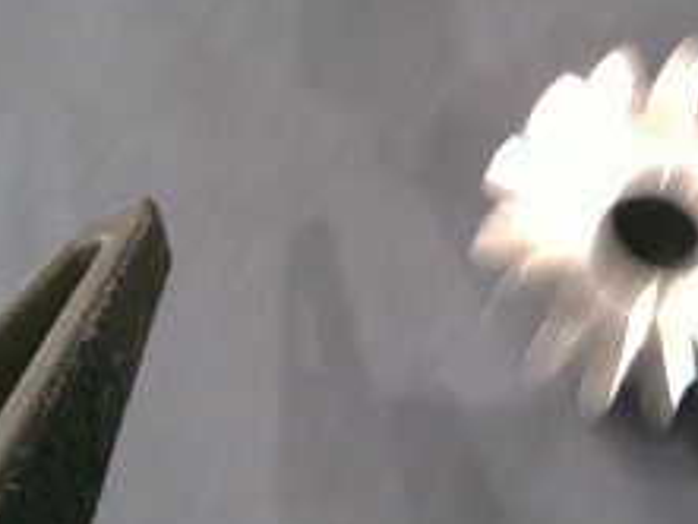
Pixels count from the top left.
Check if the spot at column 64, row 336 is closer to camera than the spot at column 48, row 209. yes
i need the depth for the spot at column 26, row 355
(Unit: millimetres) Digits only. 103
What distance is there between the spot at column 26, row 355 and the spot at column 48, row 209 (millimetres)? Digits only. 105
